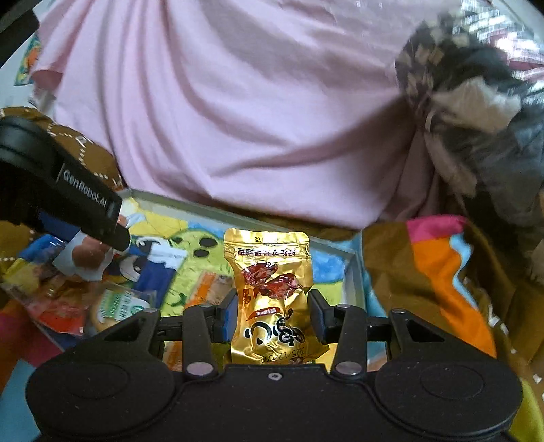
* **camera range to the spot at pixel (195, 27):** 35.0 centimeters
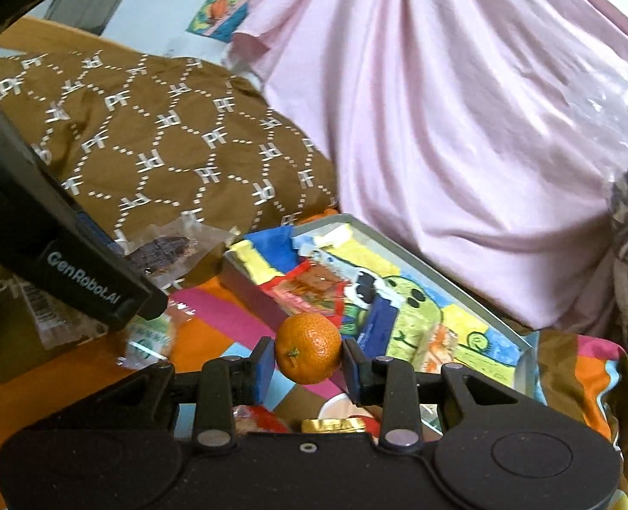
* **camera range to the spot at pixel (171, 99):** 36.7 centimeters
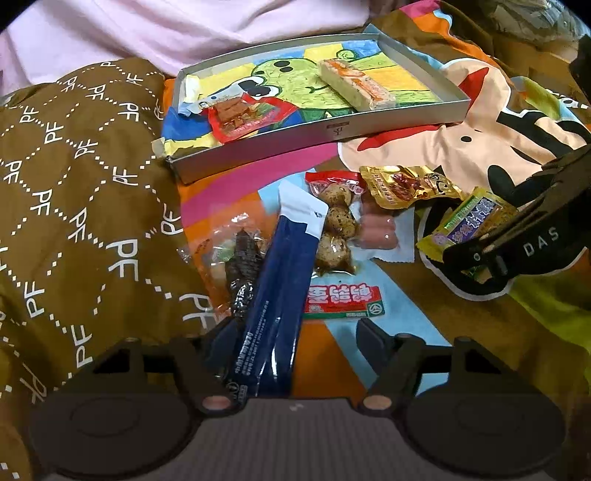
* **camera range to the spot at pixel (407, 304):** 17.7 centimeters
